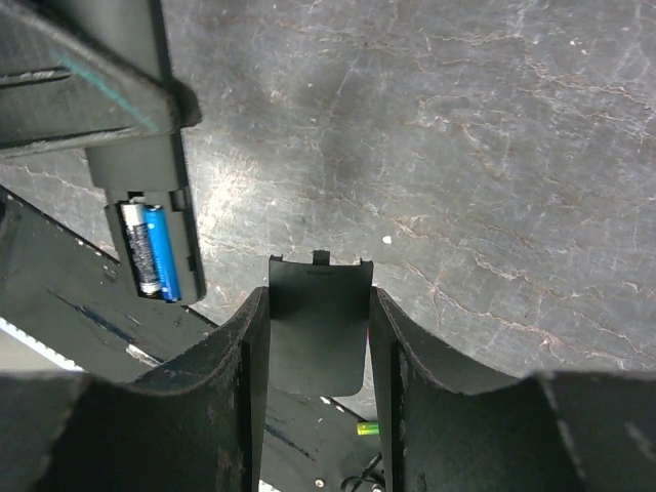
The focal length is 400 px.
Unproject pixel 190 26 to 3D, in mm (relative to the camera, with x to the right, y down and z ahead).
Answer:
(-106, -172, 309)

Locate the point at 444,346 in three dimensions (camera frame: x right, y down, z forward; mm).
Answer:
(27, 23, 91)

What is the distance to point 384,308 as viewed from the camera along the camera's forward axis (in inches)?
4.66

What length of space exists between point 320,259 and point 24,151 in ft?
0.362

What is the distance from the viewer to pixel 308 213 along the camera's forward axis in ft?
1.086

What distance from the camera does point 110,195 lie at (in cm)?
16.0

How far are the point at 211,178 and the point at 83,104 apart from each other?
0.654ft

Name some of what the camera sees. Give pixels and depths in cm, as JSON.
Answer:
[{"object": "black cover plate", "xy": [318, 343], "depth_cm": 14.8}, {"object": "glossy blue battery", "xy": [162, 251], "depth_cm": 16.7}]

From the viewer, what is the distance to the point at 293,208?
0.331 m

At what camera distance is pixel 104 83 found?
0.131 metres

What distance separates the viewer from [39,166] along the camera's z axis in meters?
0.349

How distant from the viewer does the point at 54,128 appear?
0.140 m

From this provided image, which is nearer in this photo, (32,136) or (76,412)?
(76,412)

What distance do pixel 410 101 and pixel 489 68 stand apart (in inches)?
2.40

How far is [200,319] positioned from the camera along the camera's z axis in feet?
1.189

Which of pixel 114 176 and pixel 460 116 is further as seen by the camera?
pixel 460 116

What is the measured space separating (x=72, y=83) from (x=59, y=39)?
1.3 centimetres

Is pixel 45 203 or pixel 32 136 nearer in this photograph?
pixel 32 136
